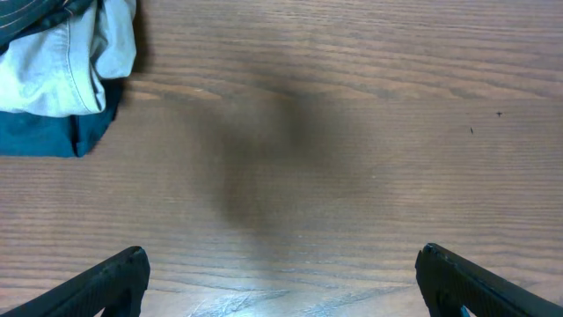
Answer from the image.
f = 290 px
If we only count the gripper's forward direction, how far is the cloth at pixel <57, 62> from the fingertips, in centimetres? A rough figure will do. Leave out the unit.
16
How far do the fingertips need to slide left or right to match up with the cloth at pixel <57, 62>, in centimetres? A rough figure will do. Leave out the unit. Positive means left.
18
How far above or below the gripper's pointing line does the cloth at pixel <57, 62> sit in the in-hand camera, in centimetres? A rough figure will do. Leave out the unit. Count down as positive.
-4
